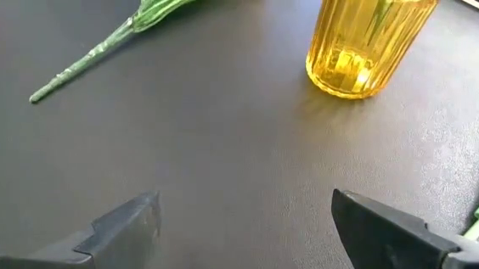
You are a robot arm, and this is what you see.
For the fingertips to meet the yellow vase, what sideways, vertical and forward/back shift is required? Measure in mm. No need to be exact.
right by 67 / up by 67 / forward by 73
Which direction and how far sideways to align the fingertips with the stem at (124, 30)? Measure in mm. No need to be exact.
left by 100
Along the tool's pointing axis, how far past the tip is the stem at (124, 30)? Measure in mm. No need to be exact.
158
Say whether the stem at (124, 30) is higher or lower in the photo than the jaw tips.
higher
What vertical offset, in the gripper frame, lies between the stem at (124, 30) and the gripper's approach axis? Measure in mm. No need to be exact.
up by 71
